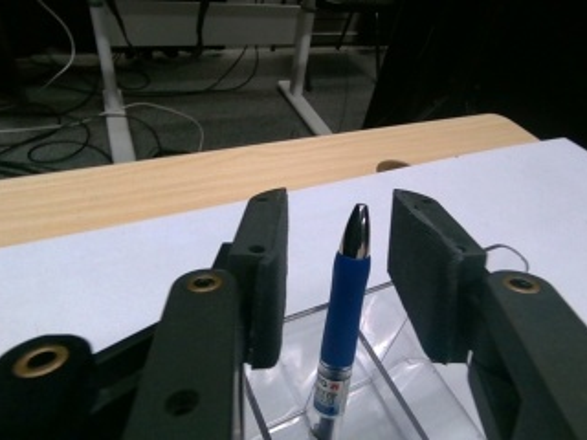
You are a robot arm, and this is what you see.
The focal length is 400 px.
Relative to the camera, the spot at <503, 142> sits at a depth of 0.49 metres.
In this photo, of the spot at <99, 114> and the spot at <83, 77>, the more distant one is the spot at <83, 77>.
Looking through the camera, the spot at <465, 169> is about 0.38 metres away.
